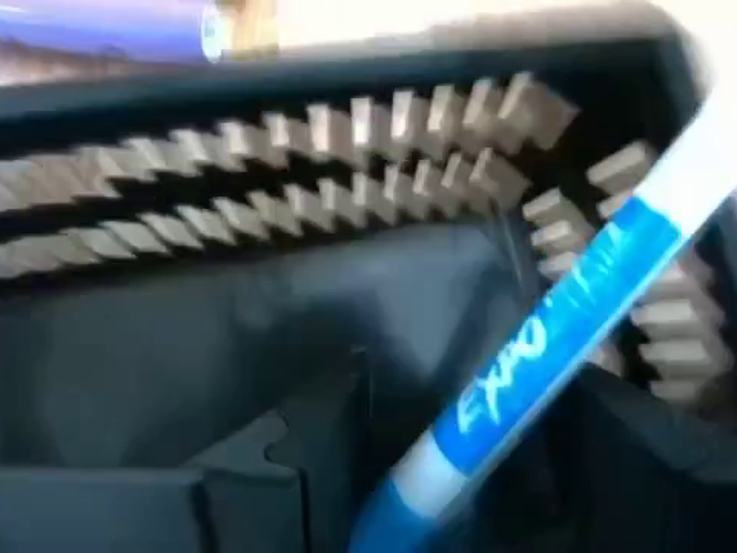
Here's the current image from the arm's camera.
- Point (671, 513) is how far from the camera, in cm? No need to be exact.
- approximately 6 centimetres
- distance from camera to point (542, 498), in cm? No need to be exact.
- approximately 12 centimetres
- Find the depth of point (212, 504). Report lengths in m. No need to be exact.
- approximately 0.04 metres
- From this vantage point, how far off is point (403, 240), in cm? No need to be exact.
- approximately 13 centimetres
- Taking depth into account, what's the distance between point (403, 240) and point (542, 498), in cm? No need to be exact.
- approximately 7 centimetres
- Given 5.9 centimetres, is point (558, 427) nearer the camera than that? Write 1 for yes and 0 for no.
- 0
